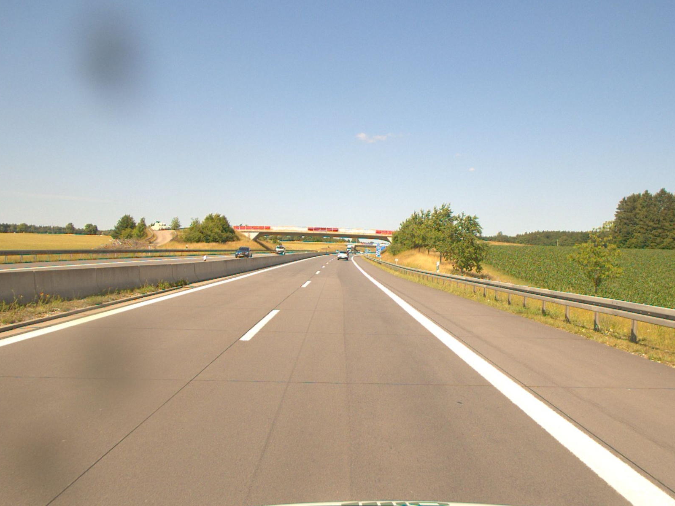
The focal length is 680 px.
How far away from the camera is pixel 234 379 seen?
809 cm

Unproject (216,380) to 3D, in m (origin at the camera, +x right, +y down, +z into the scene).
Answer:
(-1.42, 1.43, 8.03)

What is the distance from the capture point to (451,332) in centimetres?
1347

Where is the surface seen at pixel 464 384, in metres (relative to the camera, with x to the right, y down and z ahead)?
(1.51, 1.50, 8.09)

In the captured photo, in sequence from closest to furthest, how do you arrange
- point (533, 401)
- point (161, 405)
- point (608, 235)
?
point (161, 405), point (533, 401), point (608, 235)

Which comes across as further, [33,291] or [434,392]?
[33,291]

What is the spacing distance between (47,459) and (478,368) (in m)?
5.69

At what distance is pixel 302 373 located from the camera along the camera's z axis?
860 centimetres

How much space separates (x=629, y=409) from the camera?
6.82 metres

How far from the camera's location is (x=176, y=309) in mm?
17083

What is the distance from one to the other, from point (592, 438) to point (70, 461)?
13.6 ft

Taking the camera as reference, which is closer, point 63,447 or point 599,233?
point 63,447

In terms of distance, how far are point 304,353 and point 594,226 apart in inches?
1274

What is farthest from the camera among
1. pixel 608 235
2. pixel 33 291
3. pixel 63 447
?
pixel 608 235

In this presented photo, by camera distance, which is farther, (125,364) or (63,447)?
(125,364)

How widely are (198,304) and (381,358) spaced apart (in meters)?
9.58

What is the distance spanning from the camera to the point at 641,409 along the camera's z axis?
22.4ft

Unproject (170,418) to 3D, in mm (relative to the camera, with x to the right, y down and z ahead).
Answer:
(-1507, 1433, 6225)

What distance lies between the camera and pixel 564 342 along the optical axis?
1218cm

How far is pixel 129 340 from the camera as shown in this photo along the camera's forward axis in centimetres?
1122

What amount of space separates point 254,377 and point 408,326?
6.55 metres

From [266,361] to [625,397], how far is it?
4642 mm

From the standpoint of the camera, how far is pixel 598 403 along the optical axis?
276 inches
